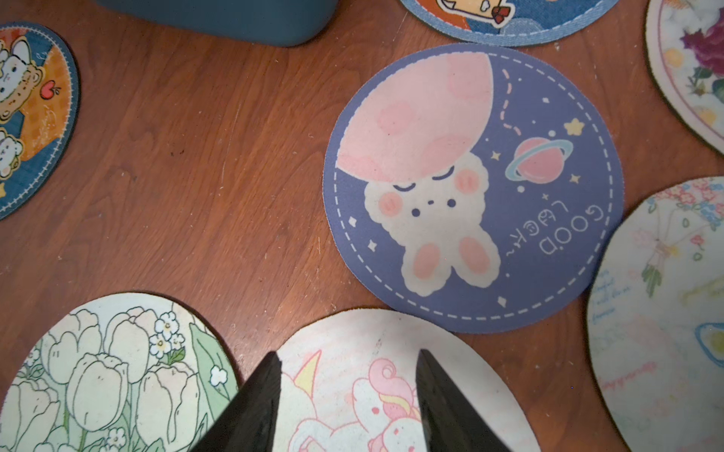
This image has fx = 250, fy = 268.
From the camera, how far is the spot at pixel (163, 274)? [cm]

The camera is 17.7 centimetres from the spot at pixel (163, 274).

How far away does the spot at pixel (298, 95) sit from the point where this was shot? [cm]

Close to 18.5 centimetres.

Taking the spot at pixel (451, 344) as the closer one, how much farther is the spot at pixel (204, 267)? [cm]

It's 2.7 centimetres farther away.

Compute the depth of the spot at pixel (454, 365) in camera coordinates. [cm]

Depth: 14.5 centimetres.

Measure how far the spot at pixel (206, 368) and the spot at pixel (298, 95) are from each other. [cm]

approx 18.3 centimetres

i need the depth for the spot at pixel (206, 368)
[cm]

It's 16.1 centimetres away.

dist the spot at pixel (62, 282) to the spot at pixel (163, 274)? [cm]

Somewhere around 8.2 centimetres.

